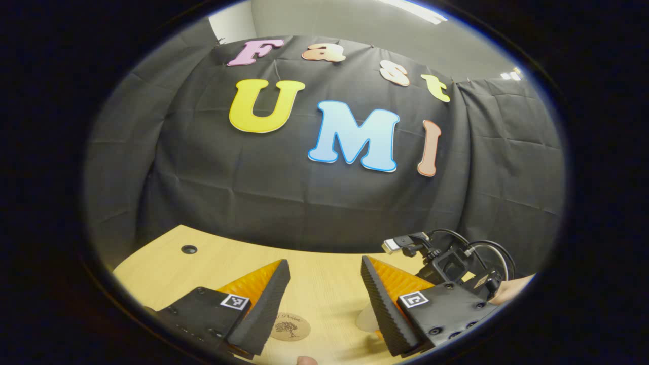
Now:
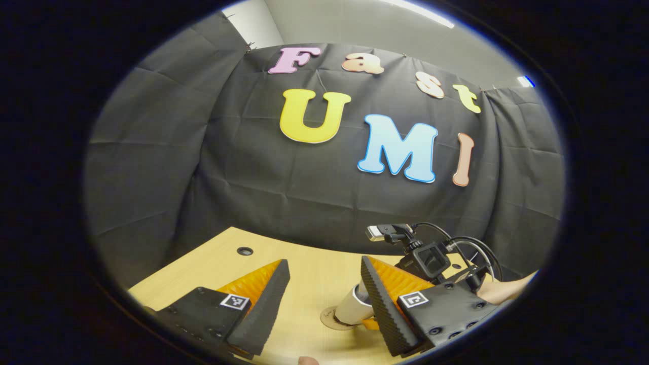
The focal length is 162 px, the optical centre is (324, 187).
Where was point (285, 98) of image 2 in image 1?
[237, 88]
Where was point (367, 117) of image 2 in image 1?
[320, 104]
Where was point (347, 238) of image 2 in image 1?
[299, 234]
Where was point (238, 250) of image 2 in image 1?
[183, 249]
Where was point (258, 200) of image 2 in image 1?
[207, 196]
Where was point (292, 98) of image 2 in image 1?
[244, 88]
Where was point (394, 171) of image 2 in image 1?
[349, 160]
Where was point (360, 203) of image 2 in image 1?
[311, 196]
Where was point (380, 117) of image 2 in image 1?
[335, 103]
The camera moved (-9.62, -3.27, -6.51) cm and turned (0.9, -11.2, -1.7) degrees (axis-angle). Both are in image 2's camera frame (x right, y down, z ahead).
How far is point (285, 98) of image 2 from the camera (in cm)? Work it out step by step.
In image 1: (237, 88)
Lens distortion: too large to triangulate
Depth by eye ≈ 78.8 cm
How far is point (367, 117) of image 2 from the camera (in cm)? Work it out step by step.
In image 1: (320, 104)
Lens distortion: too large to triangulate
Depth by eye ≈ 76.0 cm
